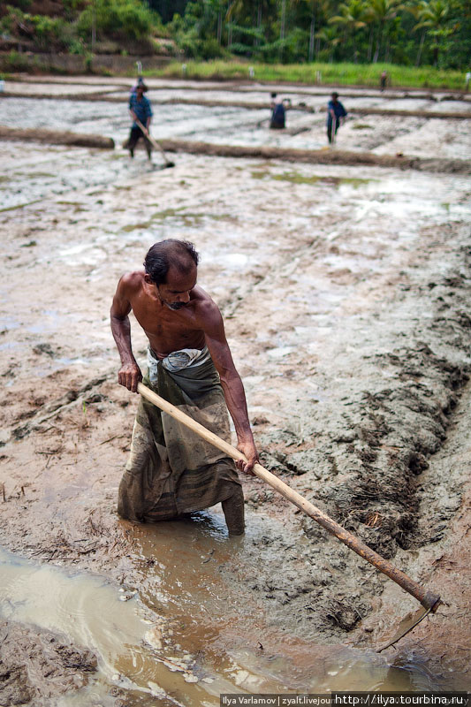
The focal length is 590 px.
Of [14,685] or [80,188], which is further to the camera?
[80,188]

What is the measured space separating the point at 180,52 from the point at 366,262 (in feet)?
101

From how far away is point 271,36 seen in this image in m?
35.1

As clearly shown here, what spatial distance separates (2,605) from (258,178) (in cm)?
910

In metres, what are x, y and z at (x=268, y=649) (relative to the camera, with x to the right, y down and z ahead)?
(0.13, 1.16, 2.33)

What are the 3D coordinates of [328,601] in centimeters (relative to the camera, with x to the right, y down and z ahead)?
(40, 106, 253)

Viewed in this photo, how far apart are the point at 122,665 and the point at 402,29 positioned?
3804 centimetres

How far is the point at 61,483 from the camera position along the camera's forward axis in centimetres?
323

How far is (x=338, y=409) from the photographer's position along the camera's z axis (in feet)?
12.6

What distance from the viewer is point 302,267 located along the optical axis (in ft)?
20.8

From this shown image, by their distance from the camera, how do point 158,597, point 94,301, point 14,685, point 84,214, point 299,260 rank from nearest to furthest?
1. point 14,685
2. point 158,597
3. point 94,301
4. point 299,260
5. point 84,214

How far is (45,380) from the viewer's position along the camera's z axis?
421 cm

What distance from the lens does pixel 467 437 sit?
3.59 meters

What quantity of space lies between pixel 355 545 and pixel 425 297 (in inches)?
147

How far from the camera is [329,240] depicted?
7.22 m

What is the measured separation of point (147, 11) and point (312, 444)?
36652mm

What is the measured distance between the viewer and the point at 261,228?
7680mm

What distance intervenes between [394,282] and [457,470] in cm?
295

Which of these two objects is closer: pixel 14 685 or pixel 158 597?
pixel 14 685

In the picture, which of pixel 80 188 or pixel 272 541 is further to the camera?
pixel 80 188

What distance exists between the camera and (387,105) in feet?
67.3

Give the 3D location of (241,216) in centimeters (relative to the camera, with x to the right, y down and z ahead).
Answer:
(9, -190, 817)

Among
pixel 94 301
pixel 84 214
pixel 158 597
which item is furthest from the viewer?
pixel 84 214
